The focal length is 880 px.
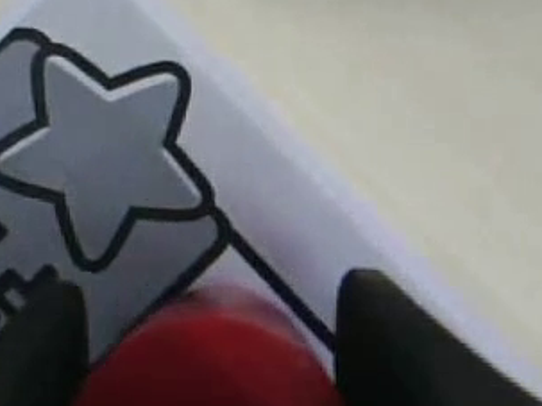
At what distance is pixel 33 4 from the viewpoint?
14.9 cm

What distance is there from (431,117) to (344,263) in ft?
0.099

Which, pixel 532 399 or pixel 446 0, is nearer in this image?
pixel 532 399

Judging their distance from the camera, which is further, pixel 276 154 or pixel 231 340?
pixel 276 154

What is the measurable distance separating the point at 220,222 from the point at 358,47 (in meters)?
0.040

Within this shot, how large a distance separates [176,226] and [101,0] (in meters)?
0.042

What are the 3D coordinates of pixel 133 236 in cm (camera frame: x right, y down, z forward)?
(-2.4, 0.6, 15.3)

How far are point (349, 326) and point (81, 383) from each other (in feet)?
0.110

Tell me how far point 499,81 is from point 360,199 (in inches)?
1.28

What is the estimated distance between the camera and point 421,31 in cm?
15.9

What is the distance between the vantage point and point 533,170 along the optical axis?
162 mm

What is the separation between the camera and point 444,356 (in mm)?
95

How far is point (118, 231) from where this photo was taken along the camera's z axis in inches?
6.02

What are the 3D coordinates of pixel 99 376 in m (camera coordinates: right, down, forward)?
(-0.019, 0.019, 0.097)

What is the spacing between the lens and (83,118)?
151 mm

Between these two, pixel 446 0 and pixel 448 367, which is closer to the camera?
pixel 448 367

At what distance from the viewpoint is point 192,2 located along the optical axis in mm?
153

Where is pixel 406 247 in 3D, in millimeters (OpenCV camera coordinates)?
(24, 8, 159)

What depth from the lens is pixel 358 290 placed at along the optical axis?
11.2cm

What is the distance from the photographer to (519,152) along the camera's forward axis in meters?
0.162

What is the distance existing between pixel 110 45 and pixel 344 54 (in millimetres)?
41
